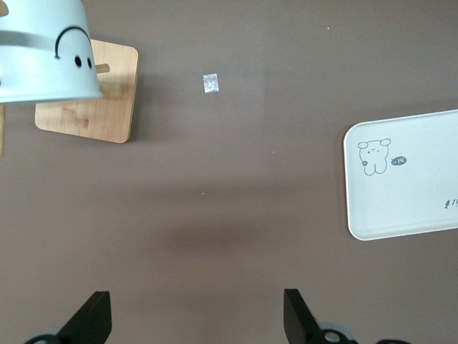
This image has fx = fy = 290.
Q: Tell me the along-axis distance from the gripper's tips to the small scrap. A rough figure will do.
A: 14 inches
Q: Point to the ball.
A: I don't see a ball.
